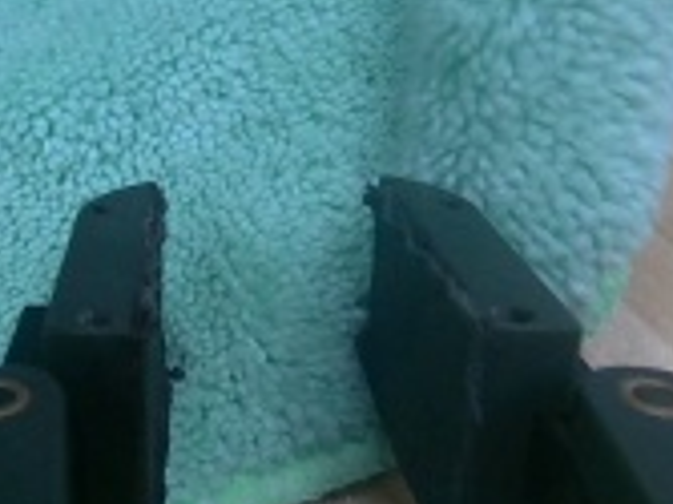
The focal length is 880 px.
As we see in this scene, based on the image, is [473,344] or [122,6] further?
[122,6]

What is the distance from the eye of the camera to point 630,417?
0.069m

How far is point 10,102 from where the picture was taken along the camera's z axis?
0.361 ft

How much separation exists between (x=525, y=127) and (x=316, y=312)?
30mm

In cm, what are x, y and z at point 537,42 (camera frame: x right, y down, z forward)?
(2.2, -2.3, 10.0)

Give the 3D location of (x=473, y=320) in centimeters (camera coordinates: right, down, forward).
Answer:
(1.0, 0.5, 7.2)

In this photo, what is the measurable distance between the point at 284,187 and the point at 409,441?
0.033 metres

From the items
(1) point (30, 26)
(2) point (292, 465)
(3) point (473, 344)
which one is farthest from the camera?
(1) point (30, 26)

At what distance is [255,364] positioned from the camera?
0.095 metres

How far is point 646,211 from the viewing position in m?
0.100

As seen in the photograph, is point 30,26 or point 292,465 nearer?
point 292,465

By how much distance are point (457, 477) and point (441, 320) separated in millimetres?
13

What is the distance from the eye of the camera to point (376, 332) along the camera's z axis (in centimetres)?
9.2

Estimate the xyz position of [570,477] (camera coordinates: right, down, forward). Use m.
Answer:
(0.017, 0.017, 0.072)

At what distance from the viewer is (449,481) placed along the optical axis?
0.250 feet

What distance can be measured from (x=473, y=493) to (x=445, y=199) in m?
0.030

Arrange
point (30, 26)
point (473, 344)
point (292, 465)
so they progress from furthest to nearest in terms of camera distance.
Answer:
point (30, 26) > point (292, 465) > point (473, 344)

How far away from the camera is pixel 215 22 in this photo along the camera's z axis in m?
0.114

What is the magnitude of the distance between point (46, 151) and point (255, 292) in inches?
1.30

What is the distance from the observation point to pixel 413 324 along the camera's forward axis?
82mm

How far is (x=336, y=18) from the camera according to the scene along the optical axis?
0.369 ft

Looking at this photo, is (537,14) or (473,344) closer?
(473,344)
